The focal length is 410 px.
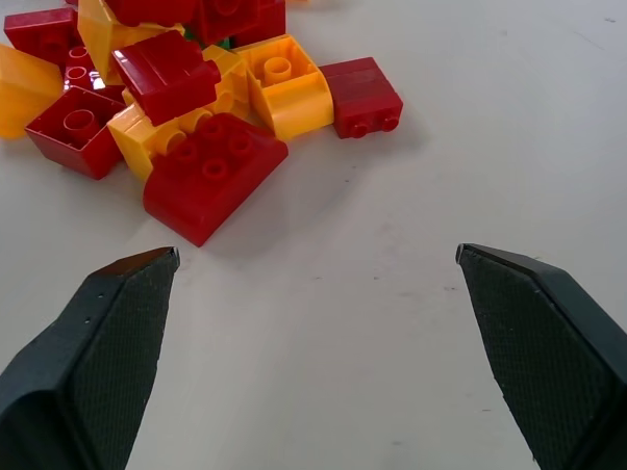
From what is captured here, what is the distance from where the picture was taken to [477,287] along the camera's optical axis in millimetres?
96

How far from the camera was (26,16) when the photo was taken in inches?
7.46

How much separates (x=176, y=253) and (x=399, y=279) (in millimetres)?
88

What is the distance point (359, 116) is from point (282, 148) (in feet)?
0.126

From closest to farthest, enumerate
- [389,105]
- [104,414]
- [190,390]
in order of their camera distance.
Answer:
[104,414] → [190,390] → [389,105]

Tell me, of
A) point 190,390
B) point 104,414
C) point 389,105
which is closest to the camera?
point 104,414

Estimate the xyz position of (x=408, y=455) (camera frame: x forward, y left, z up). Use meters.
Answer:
(0.127, -0.029, -0.068)

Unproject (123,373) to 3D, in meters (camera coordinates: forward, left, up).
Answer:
(0.069, 0.032, -0.024)

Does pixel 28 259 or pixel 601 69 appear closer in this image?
pixel 28 259

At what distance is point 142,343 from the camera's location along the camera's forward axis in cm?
7.7

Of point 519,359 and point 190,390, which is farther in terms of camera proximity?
point 190,390

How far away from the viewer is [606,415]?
0.195 feet

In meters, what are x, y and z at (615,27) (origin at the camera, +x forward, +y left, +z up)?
(0.245, -0.178, 0.123)

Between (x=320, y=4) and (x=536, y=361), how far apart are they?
0.820 feet

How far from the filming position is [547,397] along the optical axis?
7.0 cm

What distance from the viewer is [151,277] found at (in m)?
0.084

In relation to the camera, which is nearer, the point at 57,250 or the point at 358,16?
the point at 57,250

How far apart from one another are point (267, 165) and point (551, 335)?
0.129m

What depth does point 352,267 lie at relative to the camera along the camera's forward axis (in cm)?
16.0

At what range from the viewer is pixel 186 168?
16.1 centimetres

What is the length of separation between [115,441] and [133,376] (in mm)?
11

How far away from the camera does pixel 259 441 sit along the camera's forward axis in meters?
0.127
